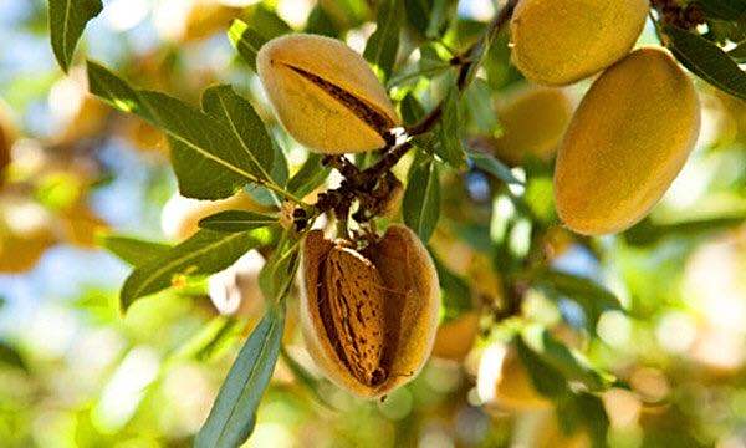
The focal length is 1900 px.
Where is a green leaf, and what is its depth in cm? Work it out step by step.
Position in the image: (188, 138)
Edge pixels: (88, 65), (267, 183)
Size in the image = √((267 − 88)² + (183 − 65)²) = 214 px
Actual size ≈ 4.8 cm
Depth = focal length × actual size ÷ size in the image = 1900 × 4.8 ÷ 214 = 42.6 cm
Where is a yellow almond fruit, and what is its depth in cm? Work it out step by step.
Position in the image: (627, 142)
Edge pixels: (577, 232), (672, 57)
Size in the image = √((672 − 577)² + (232 − 57)²) = 199 px
Actual size ≈ 4.4 cm
Depth = focal length × actual size ÷ size in the image = 1900 × 4.4 ÷ 199 = 42.0 cm
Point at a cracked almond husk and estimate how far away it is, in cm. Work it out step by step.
Position in the image: (369, 309)
Edge pixels: (364, 248), (376, 397)
Size in the image = √((376 − 364)² + (397 − 248)²) = 149 px
Actual size ≈ 3.3 cm
Depth = focal length × actual size ÷ size in the image = 1900 × 3.3 ÷ 149 = 42.1 cm
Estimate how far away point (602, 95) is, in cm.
42.0
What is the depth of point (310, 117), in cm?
41.3
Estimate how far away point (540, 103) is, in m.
0.582
